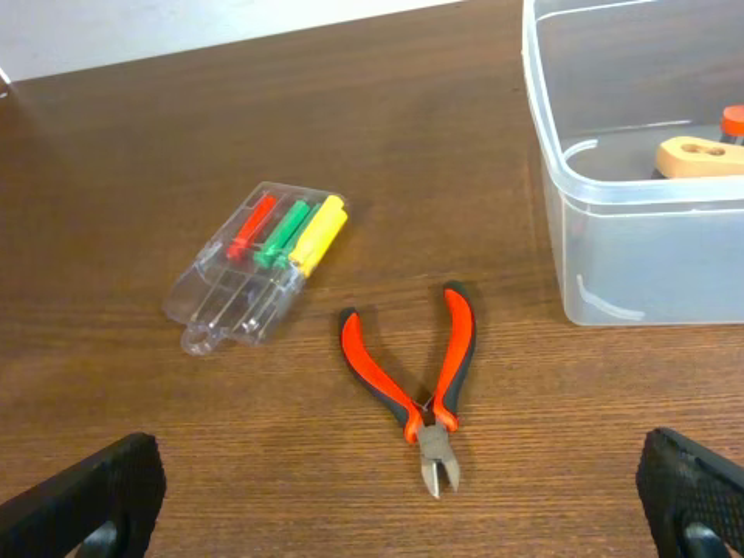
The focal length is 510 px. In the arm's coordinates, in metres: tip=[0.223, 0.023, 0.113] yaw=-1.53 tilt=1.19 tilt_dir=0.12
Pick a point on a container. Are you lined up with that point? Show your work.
Container: pixel (738, 248)
Where the gripper would land if it went straight down: below the image
Offset right in the image: about 0.119 m
Offset up in the image: about 0.100 m
Image right, in the arm's axes = (cos(yaw), sin(yaw)) = (cos(-1.53), sin(-1.53)) = (0.041, -0.999)
Image up, in the arm's axes = (-sin(yaw), cos(yaw)) = (0.999, 0.041)
Move = offset right * image right + offset up * image up = 0.119 * (0.041, -0.999) + 0.100 * (0.999, 0.041) = (0.105, -0.115) m
Goal = tip + move = (0.223, 0.023) + (0.105, -0.115) = (0.328, -0.092) m
Length of the move = sqrt(0.105^2 + (-0.115)^2) = 0.156 m
Lined up (within 0.02 m)? 0.156 >= 0.02, so no
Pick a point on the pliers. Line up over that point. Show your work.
Pliers: pixel (422, 433)
Where the gripper would land if it went straight down: below the image
Offset right in the image: about -0.012 m
Offset up in the image: about 0.060 m
Image right, in the arm's axes = (cos(yaw), sin(yaw)) = (cos(-1.53), sin(-1.53)) = (0.041, -0.999)
Image up, in the arm's axes = (-sin(yaw), cos(yaw)) = (0.999, 0.041)
Move = offset right * image right + offset up * image up = -0.012 * (0.041, -0.999) + 0.060 * (0.999, 0.041) = (0.059, 0.014) m
Goal = tip + move = (0.223, 0.023) + (0.059, 0.014) = (0.282, 0.037) m
Length of the move = sqrt(0.059^2 + 0.014^2) = 0.061 m
Lined up before the move (within 0.02 m)? 0.061 >= 0.02, so no
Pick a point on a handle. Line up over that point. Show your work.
Handle: pixel (363, 366)
Where the gripper would land if it went straight down: below the image
Offset right in the image: about -0.040 m
Offset up in the image: about 0.095 m
Image right, in the arm's axes = (cos(yaw), sin(yaw)) = (cos(-1.53), sin(-1.53)) = (0.041, -0.999)
Image up, in the arm's axes = (-sin(yaw), cos(yaw)) = (0.999, 0.041)
Move = offset right * image right + offset up * image up = -0.040 * (0.041, -0.999) + 0.095 * (0.999, 0.041) = (0.093, 0.044) m
Goal = tip + move = (0.223, 0.023) + (0.093, 0.044) = (0.316, 0.067) m
Length of the move = sqrt(0.093^2 + 0.044^2) = 0.103 m
Lined up before the move (within 0.02 m)? 0.103 >= 0.02, so no
